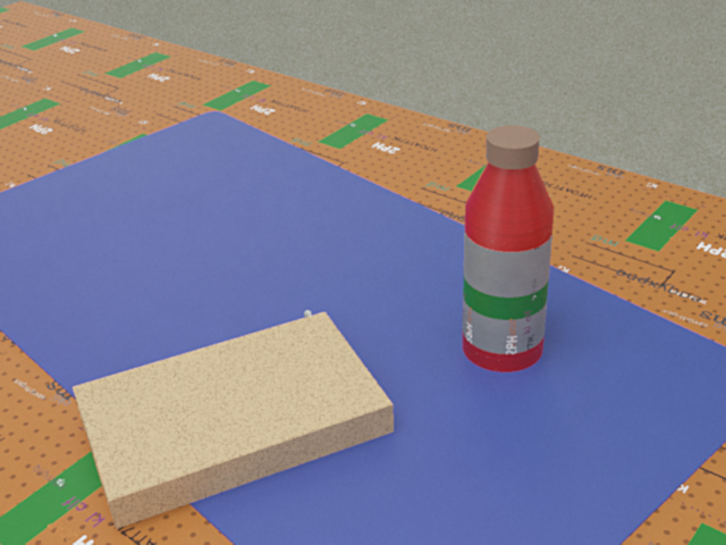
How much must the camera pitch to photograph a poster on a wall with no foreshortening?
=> 34 degrees
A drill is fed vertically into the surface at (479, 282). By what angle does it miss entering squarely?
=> 90 degrees
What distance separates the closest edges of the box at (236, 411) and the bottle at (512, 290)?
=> 7.2 cm
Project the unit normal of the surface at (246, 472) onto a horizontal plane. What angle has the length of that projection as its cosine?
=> 0 degrees
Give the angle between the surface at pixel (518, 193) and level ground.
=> 66 degrees
